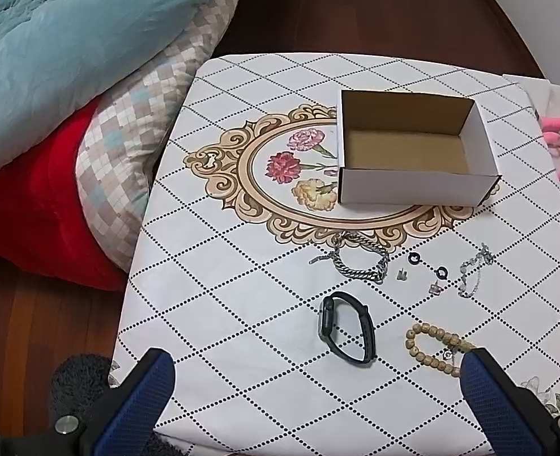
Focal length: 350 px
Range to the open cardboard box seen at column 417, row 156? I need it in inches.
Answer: It's roughly 16.2 in from the lens.
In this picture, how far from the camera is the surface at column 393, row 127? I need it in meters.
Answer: Depth: 0.425 m.
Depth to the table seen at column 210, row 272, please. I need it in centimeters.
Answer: Estimated at 37.7 cm.
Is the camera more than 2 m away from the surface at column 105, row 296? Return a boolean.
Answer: false
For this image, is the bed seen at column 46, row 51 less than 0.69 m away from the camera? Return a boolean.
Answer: true
